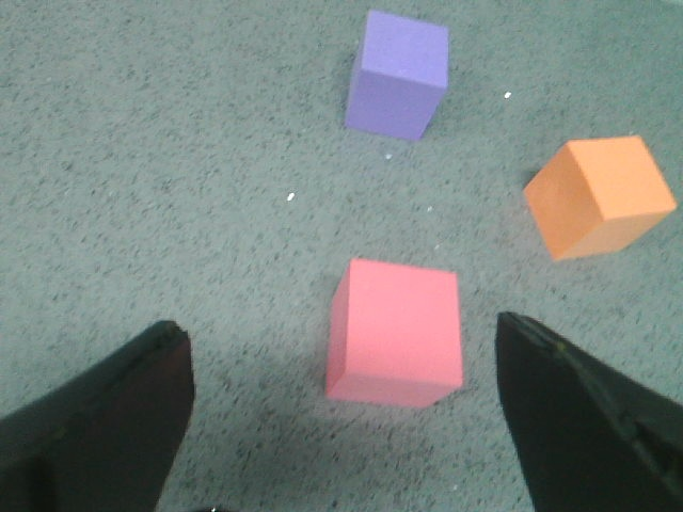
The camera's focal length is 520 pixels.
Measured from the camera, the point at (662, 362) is 36 centimetres away.
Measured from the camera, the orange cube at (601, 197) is 33 centimetres away.
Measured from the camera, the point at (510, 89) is 46 centimetres away.
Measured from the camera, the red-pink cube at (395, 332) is 26 centimetres away.
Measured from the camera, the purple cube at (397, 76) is 35 centimetres away.
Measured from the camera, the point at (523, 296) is 36 centimetres away.
